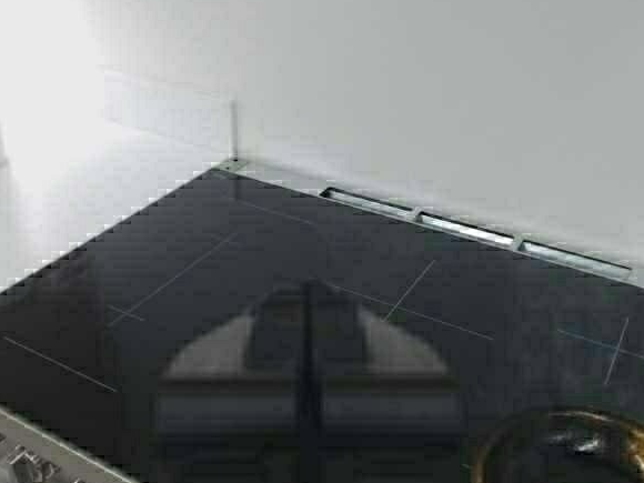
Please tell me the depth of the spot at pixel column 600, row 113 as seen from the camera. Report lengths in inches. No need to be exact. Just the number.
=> 31
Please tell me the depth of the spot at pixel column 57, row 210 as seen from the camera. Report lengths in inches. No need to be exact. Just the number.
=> 34
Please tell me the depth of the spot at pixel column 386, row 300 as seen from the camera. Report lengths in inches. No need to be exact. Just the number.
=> 30
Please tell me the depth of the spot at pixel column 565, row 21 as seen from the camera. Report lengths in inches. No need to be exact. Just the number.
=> 30
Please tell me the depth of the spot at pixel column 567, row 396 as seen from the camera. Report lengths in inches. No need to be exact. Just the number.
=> 26
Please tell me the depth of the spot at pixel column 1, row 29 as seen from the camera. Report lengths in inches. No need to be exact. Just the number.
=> 41
